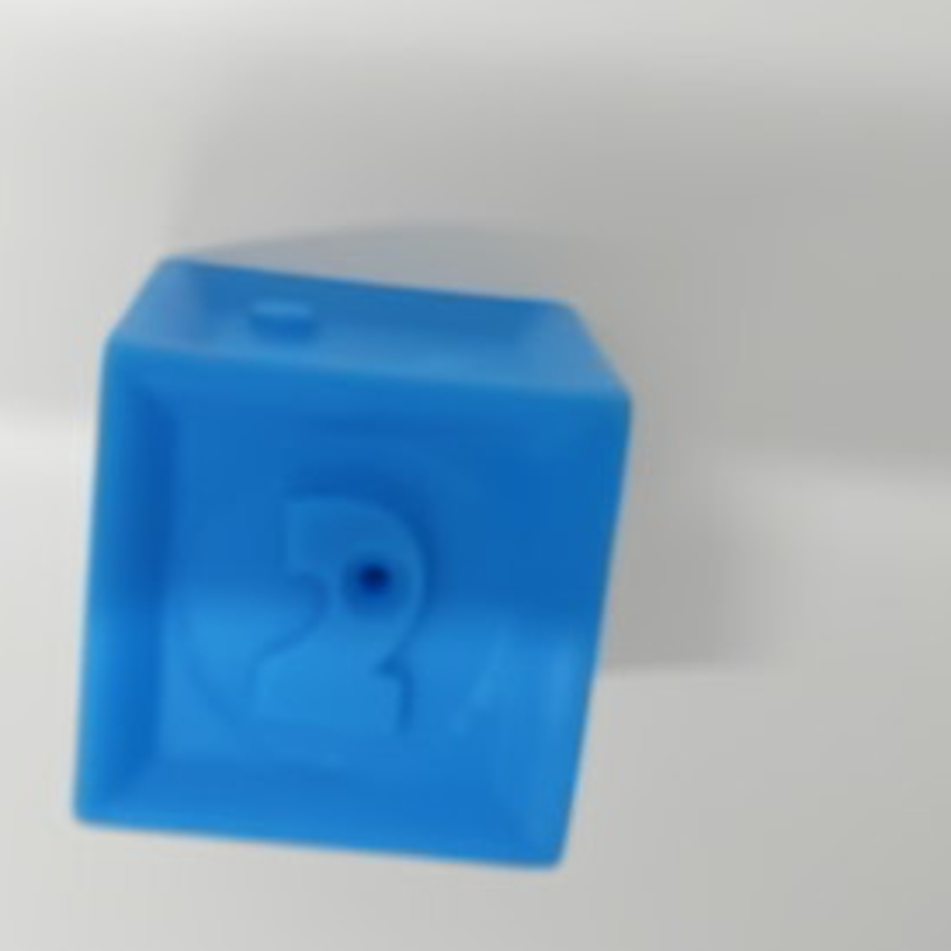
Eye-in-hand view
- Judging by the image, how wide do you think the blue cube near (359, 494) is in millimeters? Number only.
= 53
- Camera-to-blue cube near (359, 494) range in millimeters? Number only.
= 182
